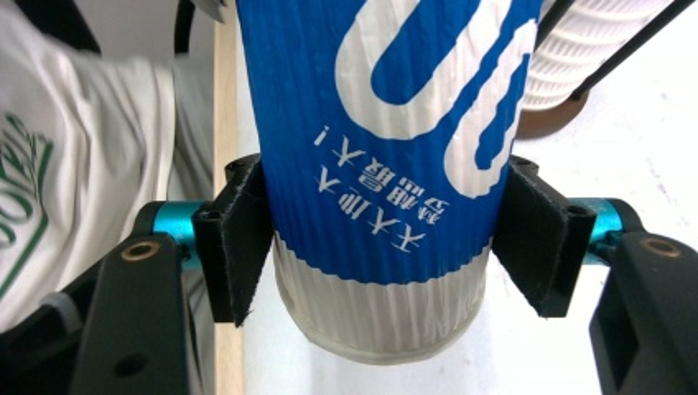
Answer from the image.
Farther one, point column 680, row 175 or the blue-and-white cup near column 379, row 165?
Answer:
point column 680, row 175
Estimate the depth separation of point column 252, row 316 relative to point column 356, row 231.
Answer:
roughly 10.2cm
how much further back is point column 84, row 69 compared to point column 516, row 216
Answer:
roughly 17.9cm
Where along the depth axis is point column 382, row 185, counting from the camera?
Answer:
roughly 7.5cm
